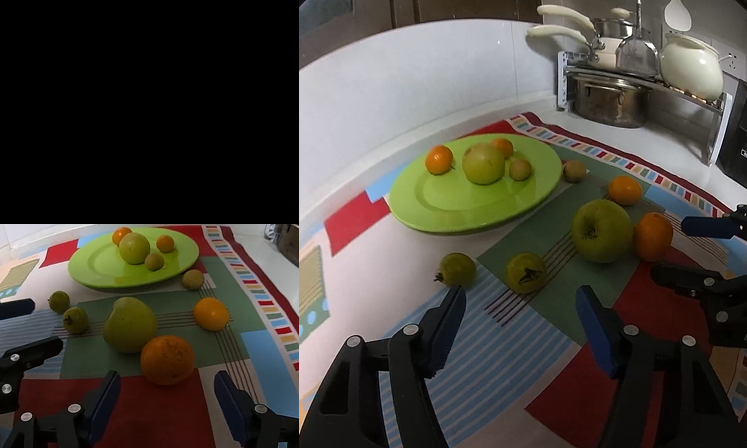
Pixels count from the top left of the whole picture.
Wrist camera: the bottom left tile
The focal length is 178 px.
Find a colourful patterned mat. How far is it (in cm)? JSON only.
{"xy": [136, 429], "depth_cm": 11.9}
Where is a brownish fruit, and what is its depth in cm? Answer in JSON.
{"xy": [193, 279], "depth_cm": 21.5}
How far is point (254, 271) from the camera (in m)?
0.269
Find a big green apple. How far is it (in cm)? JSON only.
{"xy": [130, 328], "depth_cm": 13.8}
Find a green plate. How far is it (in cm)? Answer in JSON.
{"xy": [95, 265], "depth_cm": 26.7}
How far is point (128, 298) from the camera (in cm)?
15.1
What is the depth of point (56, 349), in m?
0.128
